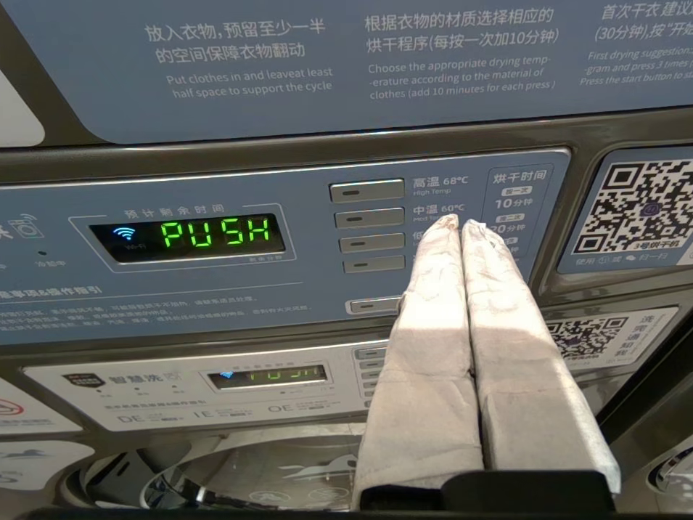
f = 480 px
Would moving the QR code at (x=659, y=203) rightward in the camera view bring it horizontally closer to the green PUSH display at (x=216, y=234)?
no
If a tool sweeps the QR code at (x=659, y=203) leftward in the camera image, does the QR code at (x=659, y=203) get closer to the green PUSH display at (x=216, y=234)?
yes
